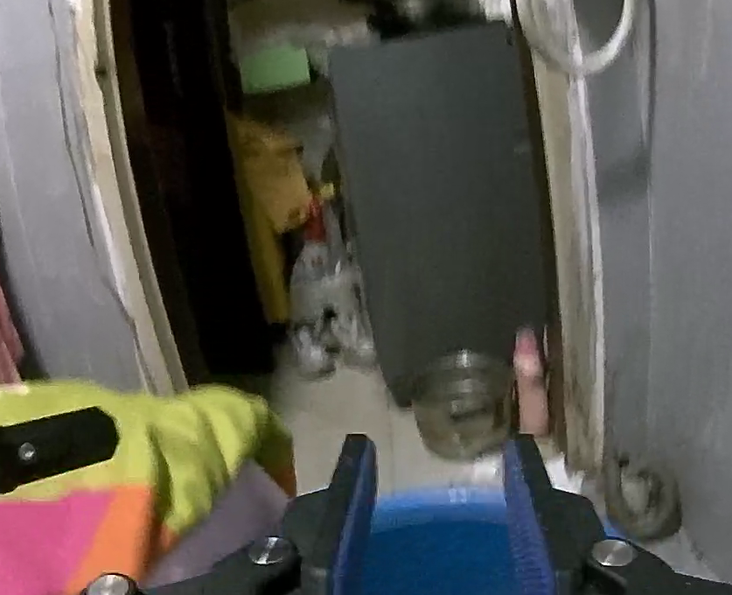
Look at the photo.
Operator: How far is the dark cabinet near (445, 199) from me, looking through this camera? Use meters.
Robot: 1.128 meters
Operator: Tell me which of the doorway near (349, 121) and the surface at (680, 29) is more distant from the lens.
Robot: the doorway near (349, 121)
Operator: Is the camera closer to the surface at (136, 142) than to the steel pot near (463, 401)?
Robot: yes
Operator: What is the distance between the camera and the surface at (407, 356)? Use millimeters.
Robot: 1233 millimeters
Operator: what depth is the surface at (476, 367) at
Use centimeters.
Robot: 112.0 centimeters
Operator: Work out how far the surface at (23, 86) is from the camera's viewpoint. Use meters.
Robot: 0.709 meters
